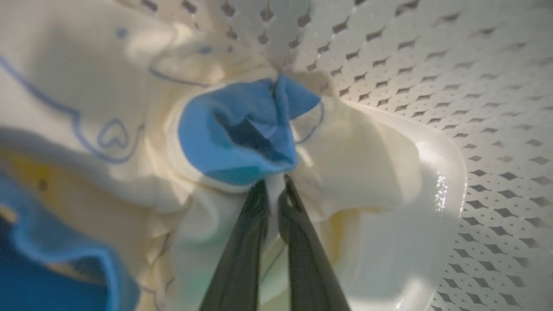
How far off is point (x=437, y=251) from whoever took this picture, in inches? 5.5
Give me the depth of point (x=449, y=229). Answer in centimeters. 13.7
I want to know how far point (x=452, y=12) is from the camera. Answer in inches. 2.5
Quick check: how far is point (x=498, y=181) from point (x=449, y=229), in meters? 0.044
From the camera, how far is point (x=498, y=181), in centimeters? 11.2
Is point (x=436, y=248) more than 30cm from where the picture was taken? no
